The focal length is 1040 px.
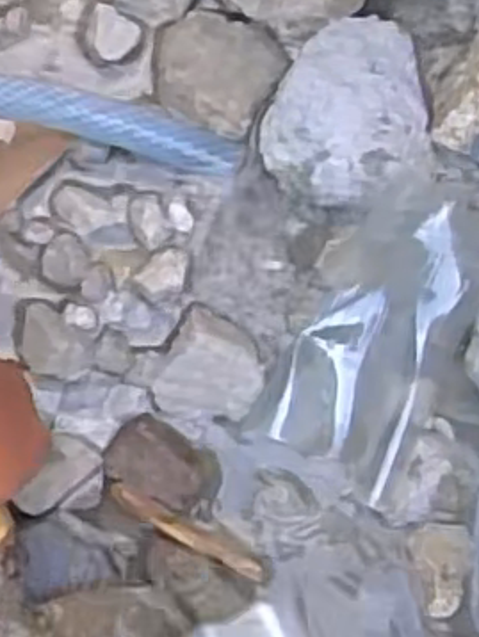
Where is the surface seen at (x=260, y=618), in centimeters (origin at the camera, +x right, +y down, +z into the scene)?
(0.7, 10.1, 35.1)

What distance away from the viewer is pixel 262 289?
46.6 cm

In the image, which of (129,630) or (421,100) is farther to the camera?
(421,100)

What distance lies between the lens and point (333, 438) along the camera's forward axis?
0.451m

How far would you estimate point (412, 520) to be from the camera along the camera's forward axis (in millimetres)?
447

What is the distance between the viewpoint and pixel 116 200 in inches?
18.47

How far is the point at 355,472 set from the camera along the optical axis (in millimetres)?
446

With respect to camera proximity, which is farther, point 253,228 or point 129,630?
point 253,228

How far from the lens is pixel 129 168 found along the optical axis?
0.472 m

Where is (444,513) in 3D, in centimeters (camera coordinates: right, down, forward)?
(8.9, 8.4, 44.8)

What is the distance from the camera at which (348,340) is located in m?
0.443

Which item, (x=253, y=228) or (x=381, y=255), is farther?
(x=253, y=228)

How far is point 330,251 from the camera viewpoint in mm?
466

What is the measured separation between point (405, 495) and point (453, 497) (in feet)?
0.073

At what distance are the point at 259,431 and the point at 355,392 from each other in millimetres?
45

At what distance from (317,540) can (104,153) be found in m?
0.196

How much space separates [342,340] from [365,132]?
0.313 feet

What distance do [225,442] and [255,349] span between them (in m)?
0.042

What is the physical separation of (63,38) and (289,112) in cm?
11.2

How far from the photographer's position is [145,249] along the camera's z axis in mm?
464

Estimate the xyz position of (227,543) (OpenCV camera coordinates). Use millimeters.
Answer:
(-5, 94, 436)
